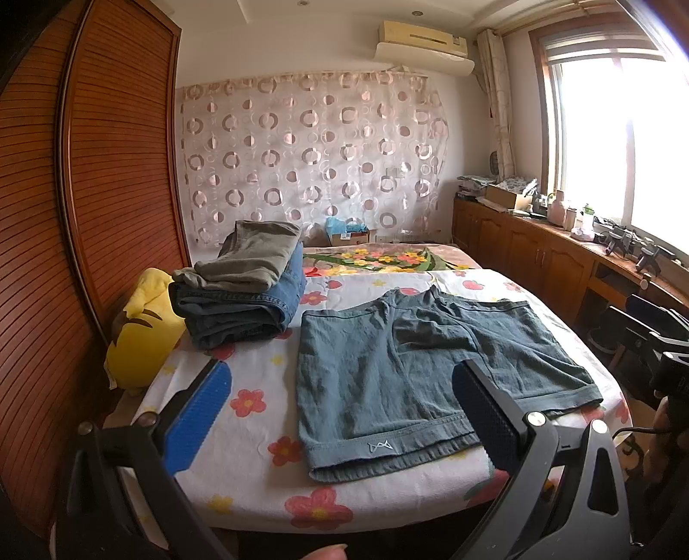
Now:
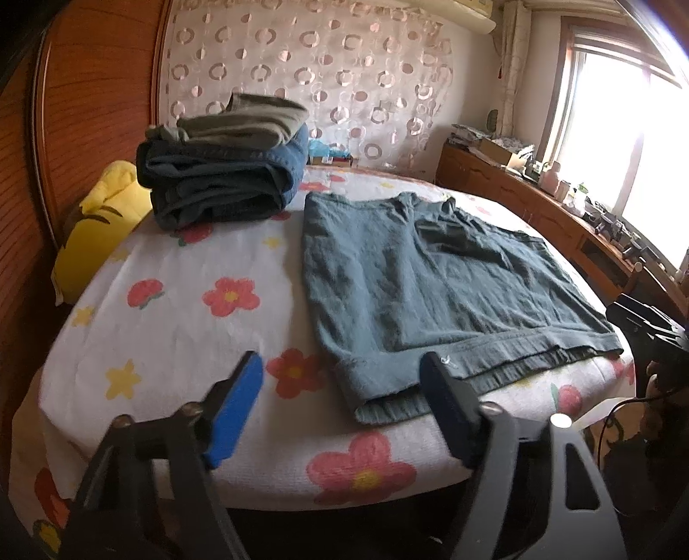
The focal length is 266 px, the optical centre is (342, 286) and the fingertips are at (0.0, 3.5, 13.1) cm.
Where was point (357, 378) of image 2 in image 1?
[312, 456]
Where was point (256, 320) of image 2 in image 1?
[264, 419]
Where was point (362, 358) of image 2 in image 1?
[319, 445]
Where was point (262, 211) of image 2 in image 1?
[269, 333]
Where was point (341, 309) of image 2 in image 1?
[315, 412]
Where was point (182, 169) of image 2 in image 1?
[204, 308]
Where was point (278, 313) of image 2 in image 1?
[278, 414]
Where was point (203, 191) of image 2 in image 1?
[223, 324]
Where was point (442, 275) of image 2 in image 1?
[405, 372]
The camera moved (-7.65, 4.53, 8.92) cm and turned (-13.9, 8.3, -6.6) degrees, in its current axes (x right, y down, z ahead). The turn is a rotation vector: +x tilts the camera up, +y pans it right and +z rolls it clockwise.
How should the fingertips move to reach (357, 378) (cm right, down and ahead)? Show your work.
Same point in image 1: (312, 456)
Lens distortion: too large to triangulate
Estimated depth ≈ 12.5 cm
Right of the camera ≈ 0.7 cm
Down from the camera ≈ 4.6 cm
From the fingertips = (right, down, depth) − fingertips = (0.7, 4.6, 12.5) − (0.0, 3.5, 13.1) = (0.7, 1.1, -0.6) cm
Between the fingers? yes
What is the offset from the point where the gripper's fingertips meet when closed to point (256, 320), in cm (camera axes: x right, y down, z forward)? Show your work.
Same point in image 1: (264, 419)
Lens distortion: too large to triangulate
Estimated depth ≈ 17.4 cm
Right of the camera ≈ -5.9 cm
Down from the camera ≈ 2.3 cm
From the fingertips = (right, down, depth) − fingertips = (-5.9, 2.3, 17.4) − (0.0, 3.5, 13.1) = (-5.9, -1.2, 4.3) cm
Between the fingers? no
